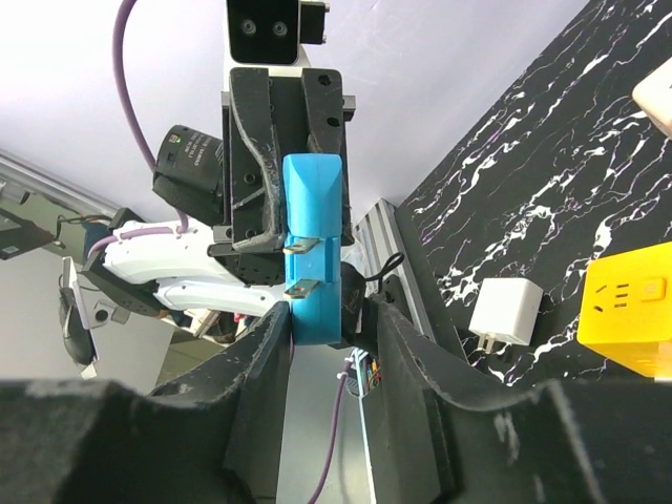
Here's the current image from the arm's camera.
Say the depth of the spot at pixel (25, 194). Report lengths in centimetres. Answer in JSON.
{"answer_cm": 72.4}

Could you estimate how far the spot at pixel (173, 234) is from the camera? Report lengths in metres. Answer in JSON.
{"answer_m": 0.435}

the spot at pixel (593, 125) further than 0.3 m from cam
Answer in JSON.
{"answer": true}

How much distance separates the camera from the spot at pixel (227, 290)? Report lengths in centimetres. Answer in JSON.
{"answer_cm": 49.2}

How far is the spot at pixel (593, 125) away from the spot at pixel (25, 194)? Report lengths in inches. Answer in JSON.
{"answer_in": 34.7}

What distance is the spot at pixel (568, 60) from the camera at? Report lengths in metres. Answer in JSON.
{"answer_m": 0.514}

